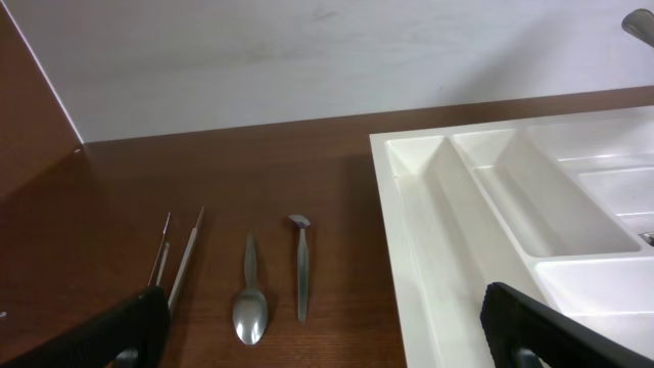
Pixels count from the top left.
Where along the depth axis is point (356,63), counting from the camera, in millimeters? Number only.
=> 565
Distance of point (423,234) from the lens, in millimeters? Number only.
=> 340
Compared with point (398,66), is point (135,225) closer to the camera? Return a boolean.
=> True
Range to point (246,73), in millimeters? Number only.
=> 581
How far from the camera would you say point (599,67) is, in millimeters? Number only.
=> 548
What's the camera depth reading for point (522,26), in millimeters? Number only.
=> 520
